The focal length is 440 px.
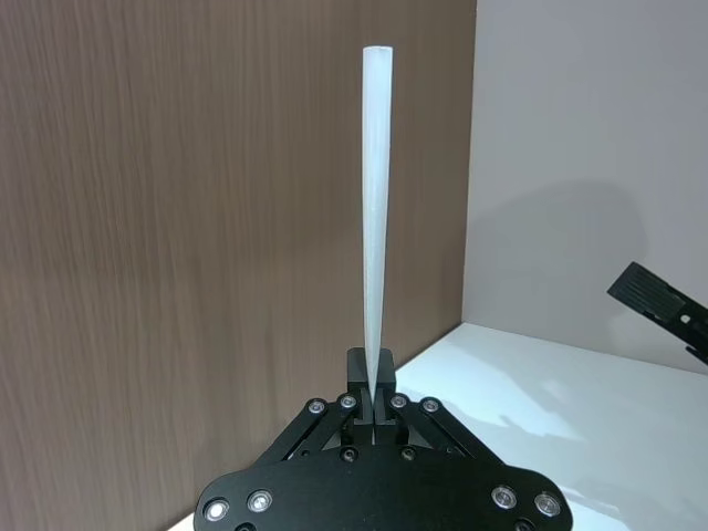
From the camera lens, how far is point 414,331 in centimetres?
64.9

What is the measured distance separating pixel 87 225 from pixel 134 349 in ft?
0.297

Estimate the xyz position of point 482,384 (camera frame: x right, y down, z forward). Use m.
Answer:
(0.172, 0.152, 0.583)

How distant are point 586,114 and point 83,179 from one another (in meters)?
0.618

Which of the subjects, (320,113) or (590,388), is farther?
(590,388)

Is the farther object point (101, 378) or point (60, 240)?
point (101, 378)

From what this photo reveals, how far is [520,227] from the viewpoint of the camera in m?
0.692

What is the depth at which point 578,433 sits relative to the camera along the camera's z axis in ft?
1.554

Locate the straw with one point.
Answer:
(373, 221)

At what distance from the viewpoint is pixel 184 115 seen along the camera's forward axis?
297 mm

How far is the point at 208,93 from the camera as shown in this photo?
1.015 ft

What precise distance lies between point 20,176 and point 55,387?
0.126 metres

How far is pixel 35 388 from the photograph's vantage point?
10.00 inches

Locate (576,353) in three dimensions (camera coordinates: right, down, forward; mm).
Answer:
(342, 127, 667)

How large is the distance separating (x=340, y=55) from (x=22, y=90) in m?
0.272

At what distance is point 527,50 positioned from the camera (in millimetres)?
625

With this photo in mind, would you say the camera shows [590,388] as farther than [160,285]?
Yes

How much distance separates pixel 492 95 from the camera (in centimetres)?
66.8
